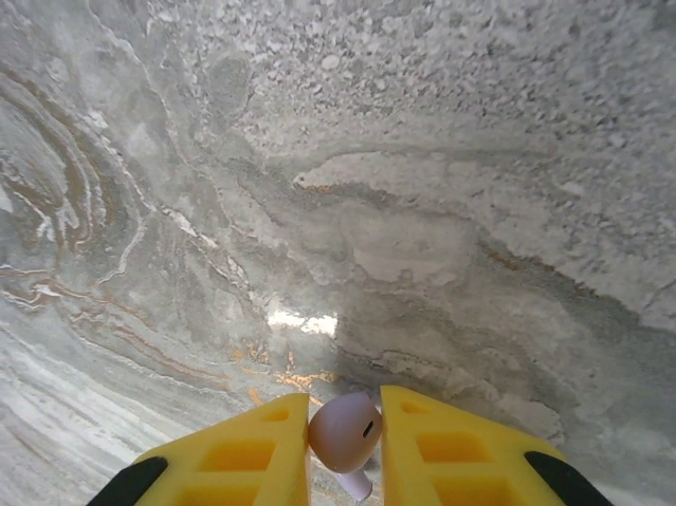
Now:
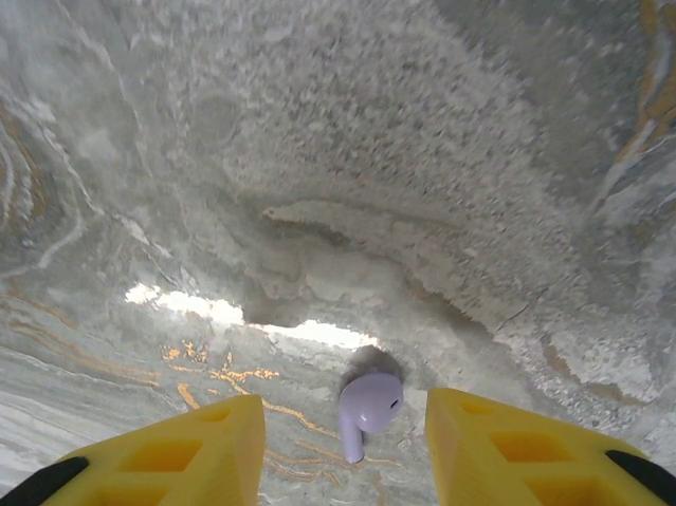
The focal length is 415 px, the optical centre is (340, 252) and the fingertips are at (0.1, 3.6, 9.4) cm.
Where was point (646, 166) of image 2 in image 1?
out of view
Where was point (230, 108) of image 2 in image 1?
[240, 68]
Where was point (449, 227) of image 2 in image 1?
[530, 157]
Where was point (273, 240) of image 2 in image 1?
[310, 212]
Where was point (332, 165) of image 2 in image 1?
[357, 105]
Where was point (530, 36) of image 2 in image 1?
out of view
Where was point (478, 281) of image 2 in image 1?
[595, 232]
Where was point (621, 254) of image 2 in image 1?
out of view
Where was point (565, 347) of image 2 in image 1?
out of view
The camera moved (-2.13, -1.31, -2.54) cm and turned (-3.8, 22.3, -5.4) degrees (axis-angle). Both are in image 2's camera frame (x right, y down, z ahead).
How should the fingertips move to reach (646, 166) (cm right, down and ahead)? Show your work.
Match in image 1: out of view, so can't triangulate
Depth by eye ≈ 9.4 cm
Right of the camera = (x - centre x) * depth / focal length = (646 - 340) * 9.4 / 415 = 6.9 cm
Down from the camera = (y - centre y) * depth / focal length = (166 - 252) * 9.4 / 415 = -1.9 cm
Offset = (right, down, depth) - fingertips = (6.9, -1.9, 9.4) - (0.1, 3.6, 9.4) = (6.8, -5.5, 0.0) cm
Between the fingers? no
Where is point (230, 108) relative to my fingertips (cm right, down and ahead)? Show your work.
Match in image 1: (240, 68)
Lens distortion: small
With the camera's turn undone = (240, 68) rotated by (3.8, -22.3, 5.4) degrees = (58, -26)
Shift in x = 58 - 230 = -172 px
Pixels from centre = 58 - 340 = -282 px
Depth = (focal length * move right - pixels from centre * move ahead) / shift = (415 * (-2.13) - (-282) * (-2.54)) / (-172) = (-883.95 - 716.28) / (-172) = -1600.23 / (-172) = 9.3 cm
Right of the camera = (x - centre x) * depth / focal length = (230 - 340) * 9.3 / 415 = -2.5 cm
Down from the camera = (y - centre y) * depth / focal length = (108 - 252) * 9.3 / 415 = -3.2 cm
Offset = (right, down, depth) - fingertips = (-2.5, -3.2, 9.3) - (0.1, 3.6, 9.4) = (-2.6, -6.8, -0.1) cm
Between the fingers? no
